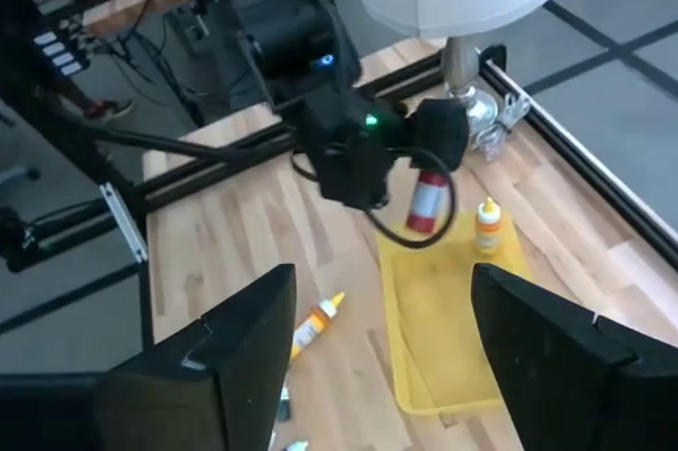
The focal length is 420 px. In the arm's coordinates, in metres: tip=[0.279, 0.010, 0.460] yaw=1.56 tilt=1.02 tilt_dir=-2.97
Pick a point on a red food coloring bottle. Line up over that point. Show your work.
Red food coloring bottle: pixel (430, 200)
Spot straight below the gripper: below the picture
Gap right in the picture ≈ -0.005 m
Gap up in the picture ≈ 0.240 m
Picture right, in the arm's axes = (cos(yaw), sin(yaw)) = (cos(1.56), sin(1.56)) = (0.011, 1.000)
Picture up, in the arm's axes = (-sin(yaw), cos(yaw)) = (-1.000, 0.011)
Move = gap right × picture right + gap up × picture up = -0.005 × (0.011, 1.000) + 0.240 × (-1.000, 0.011) = (-0.240, -0.002) m
Target = tip + move = (0.279, 0.010) + (-0.240, -0.002) = (0.039, 0.008) m
Length of the move = √((-0.240)² + (-0.002)²) = 0.240 m
Already lined up (within 0.02 m)? 0.240 ≥ 0.02, so no
